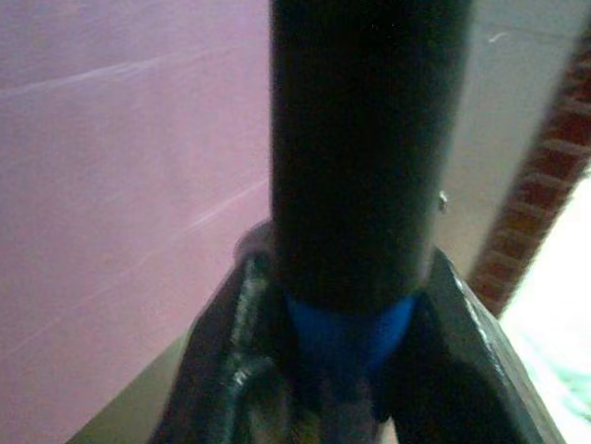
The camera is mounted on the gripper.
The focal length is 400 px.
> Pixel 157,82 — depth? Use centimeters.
The camera is 29.2 centimeters from pixel 157,82.
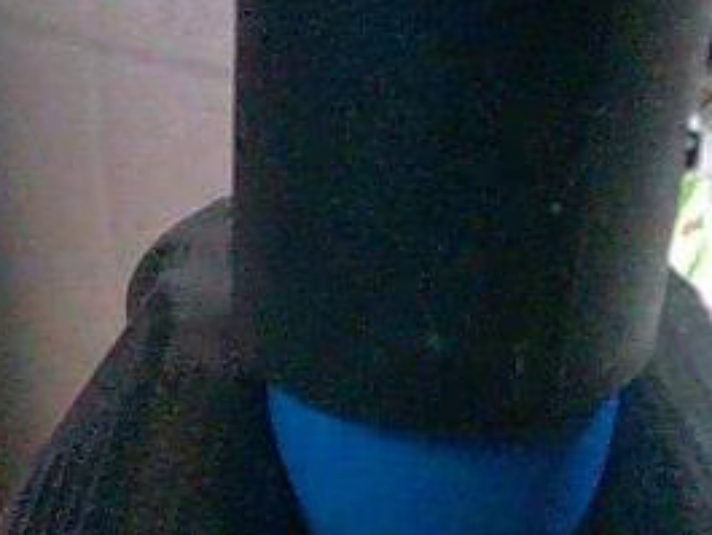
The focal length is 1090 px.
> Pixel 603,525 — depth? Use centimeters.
The camera is 6.5 centimeters from pixel 603,525.
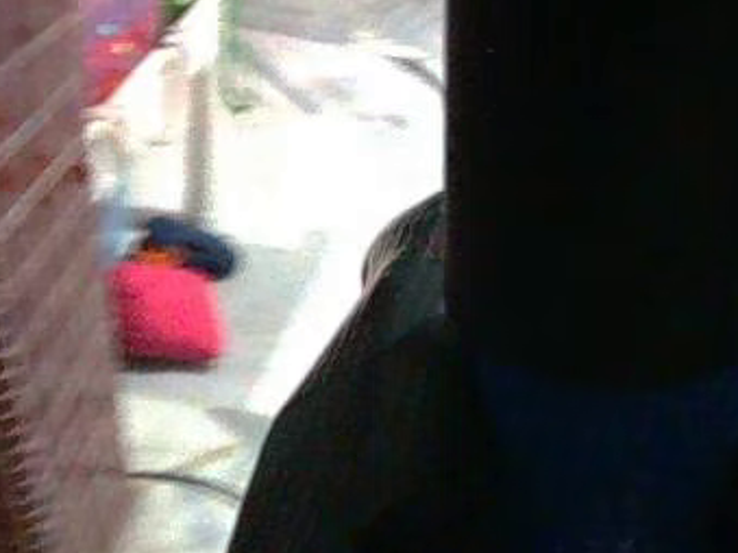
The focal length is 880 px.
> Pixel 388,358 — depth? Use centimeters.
The camera is 6.3 centimeters from pixel 388,358.
